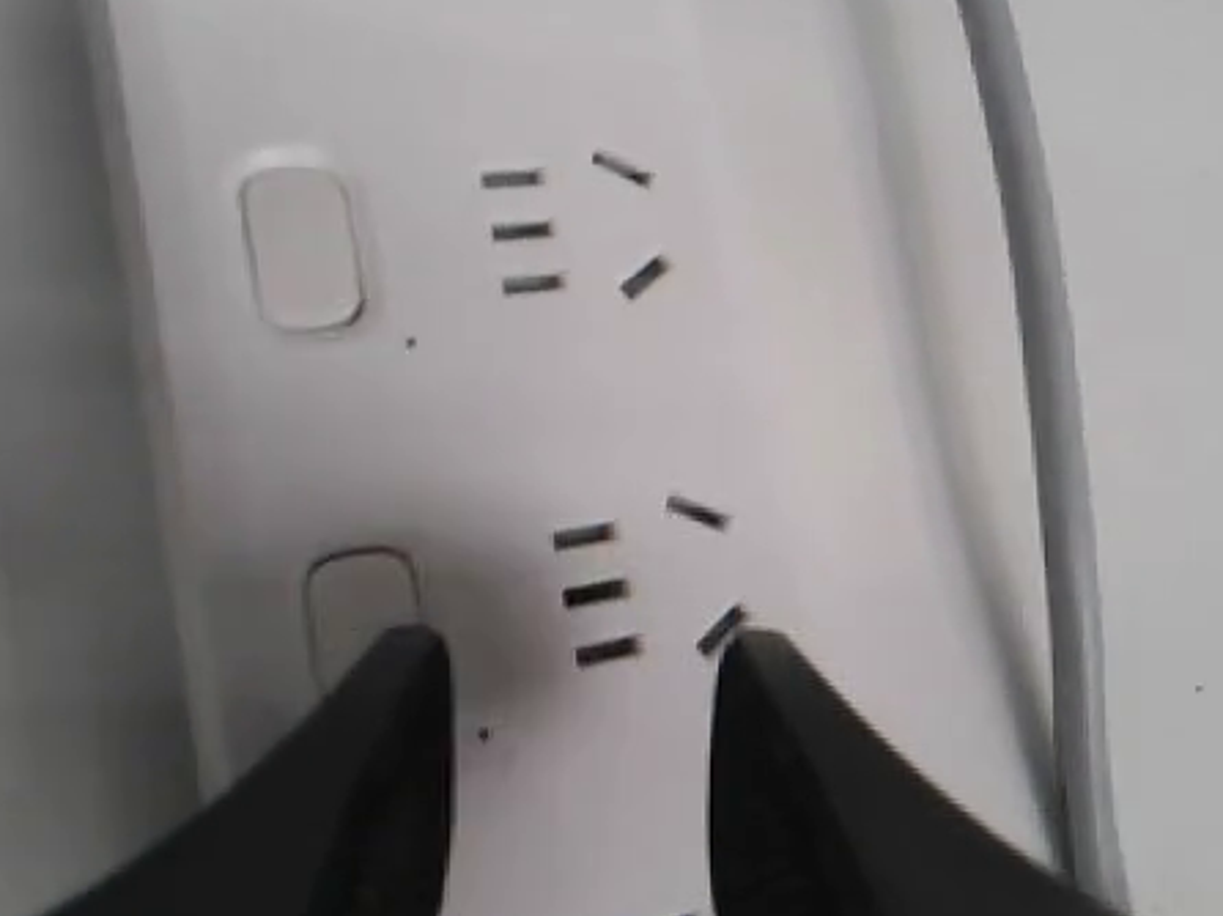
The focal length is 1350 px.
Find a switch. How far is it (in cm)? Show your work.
Location: (349, 596)
Opposite edges: (305, 626), (420, 600)
Apparent size = √((420 - 305)² + (626 - 600)²) = 118 px
Real size ≈ 1.2 cm
Depth = focal length · real size / apparent size = 1350 · 1.2 / 118 = 13.7 cm
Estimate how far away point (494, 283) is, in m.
0.152
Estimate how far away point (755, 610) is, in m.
0.156
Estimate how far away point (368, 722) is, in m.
0.095
